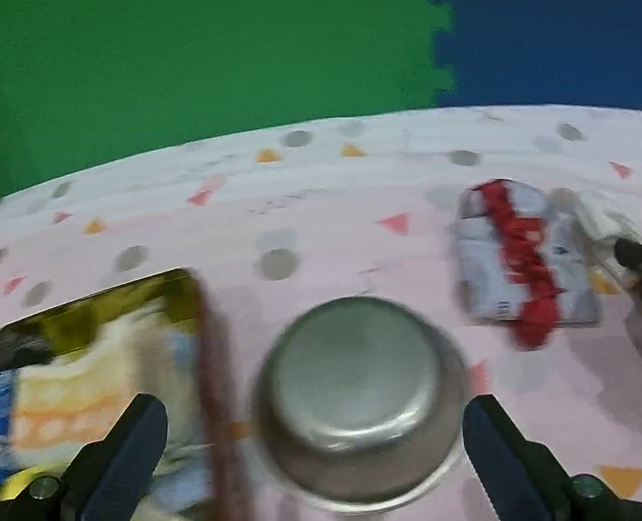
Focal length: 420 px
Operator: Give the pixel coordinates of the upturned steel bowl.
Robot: (358, 375)
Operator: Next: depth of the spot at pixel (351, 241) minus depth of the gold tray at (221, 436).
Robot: 0.124 meters
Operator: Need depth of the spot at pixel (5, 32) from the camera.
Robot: 0.368 meters
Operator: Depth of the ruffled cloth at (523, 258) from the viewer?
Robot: 0.256 meters
